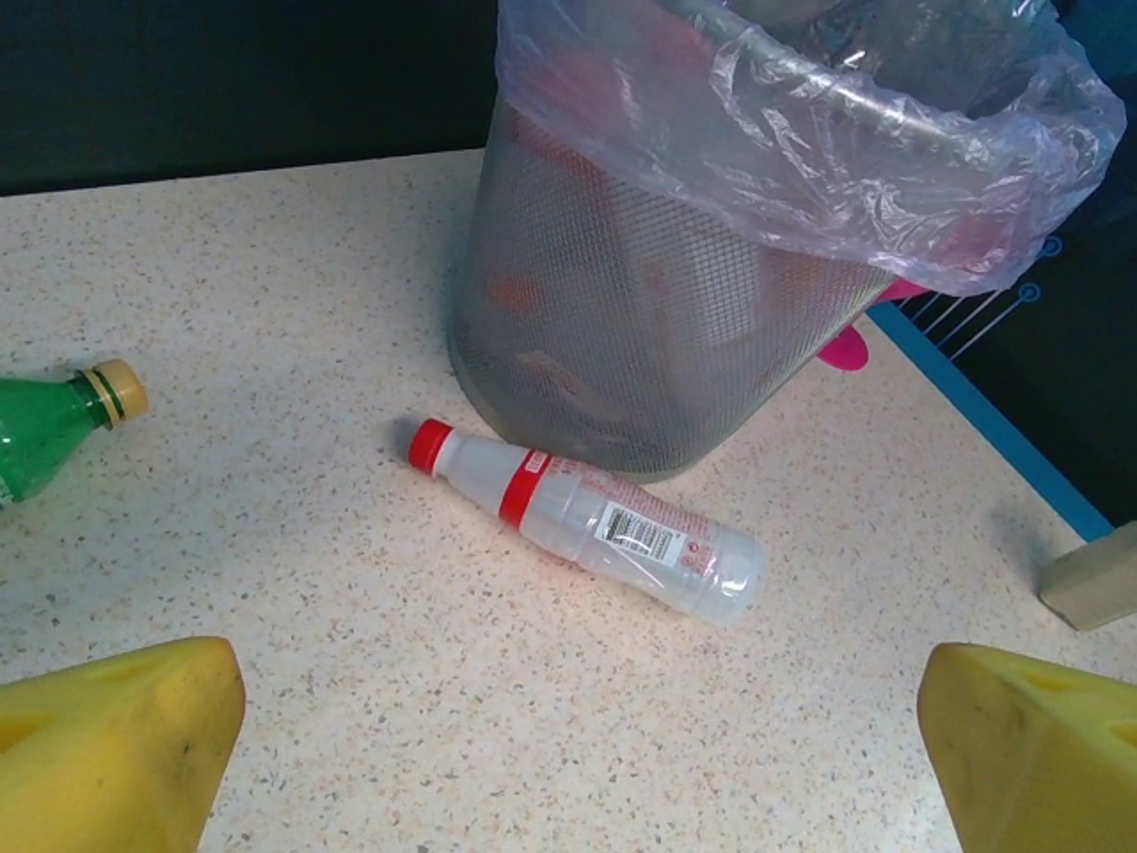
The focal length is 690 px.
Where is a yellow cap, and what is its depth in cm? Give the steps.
Location: (116, 382)
Edge pixels: (104, 363), (133, 417)
Span in pixels = sqrt((133 - 104)^2 + (417 - 363)^2) = 61 px
True span: about 2.8 cm
Depth = focal length * true span / span in pixels = 690 * 2.8 / 61 = 31.7 cm
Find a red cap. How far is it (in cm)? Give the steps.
Location: (429, 443)
Edge pixels: (418, 467), (438, 422)
Span in pixels = sqrt((438 - 418)^2 + (467 - 422)^2) = 49 px
True span: about 2.8 cm
Depth = focal length * true span / span in pixels = 690 * 2.8 / 49 = 39.4 cm
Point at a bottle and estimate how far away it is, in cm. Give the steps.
Location: (571, 507)
Edge pixels: (412, 440), (753, 590)
Span in pixels = sqrt((753 - 412)^2 + (590 - 440)^2) = 373 px
True span: about 20.4 cm
Depth = focal length * true span / span in pixels = 690 * 20.4 / 373 = 37.7 cm
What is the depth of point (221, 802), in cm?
28.6
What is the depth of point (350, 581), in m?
0.36
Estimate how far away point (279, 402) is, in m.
0.40
